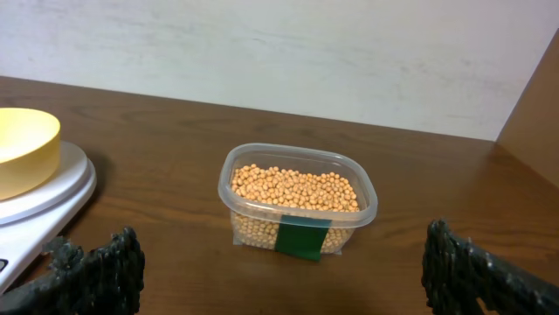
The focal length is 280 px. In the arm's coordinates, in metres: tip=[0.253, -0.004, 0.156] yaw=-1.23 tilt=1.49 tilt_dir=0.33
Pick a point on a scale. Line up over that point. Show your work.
Scale: at (37, 213)
Going straight down, the gripper lands: below the picture
Gap right in the picture ≈ -0.211 m
Gap up in the picture ≈ 0.137 m
Picture right, in the arm's axes = (cos(yaw), sin(yaw)) = (cos(-1.23), sin(-1.23)) = (0.334, -0.942)
Picture up, in the arm's axes = (-sin(yaw), cos(yaw)) = (0.942, 0.334)
Move = gap right · picture right + gap up · picture up = -0.211 · (0.334, -0.942) + 0.137 · (0.942, 0.334) = (0.059, 0.245) m
Goal = tip + move = (0.253, -0.004) + (0.059, 0.245) = (0.312, 0.241) m
Distance to move = √(0.059² + 0.245²) = 0.252 m
Lined up before moving (within 0.02 m)? 0.252 ≥ 0.02, so no
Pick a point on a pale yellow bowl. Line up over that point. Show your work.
Pale yellow bowl: at (30, 127)
Going straight down, the gripper lands: below the picture
Gap right in the picture ≈ -0.260 m
Gap up in the picture ≈ 0.214 m
Picture right, in the arm's axes = (cos(yaw), sin(yaw)) = (cos(-1.23), sin(-1.23)) = (0.334, -0.942)
Picture up, in the arm's axes = (-sin(yaw), cos(yaw)) = (0.942, 0.334)
Move = gap right · picture right + gap up · picture up = -0.260 · (0.334, -0.942) + 0.214 · (0.942, 0.334) = (0.115, 0.316) m
Goal = tip + move = (0.253, -0.004) + (0.115, 0.316) = (0.368, 0.312) m
Distance to move = √(0.115² + 0.316²) = 0.336 m
Lined up before moving (within 0.02 m)? 0.336 ≥ 0.02, so no
